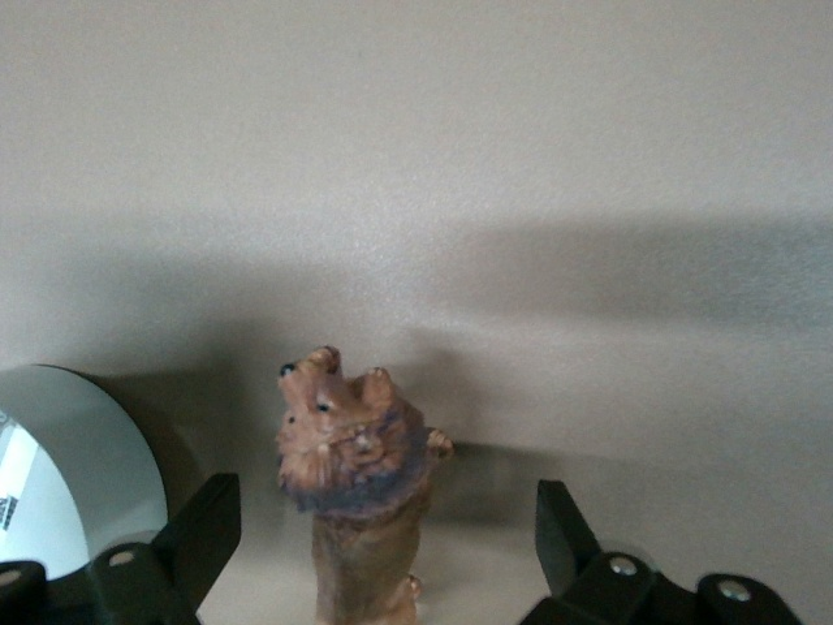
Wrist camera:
**Question:** How far is the orange-brown lion statue displaced vertically from the end effector's aim, in the end effector frame? In inches, please. Use a full sentence.
**Answer:** In the end effector's frame, the orange-brown lion statue's up/down displacement from the approach line is 1.3 in up.

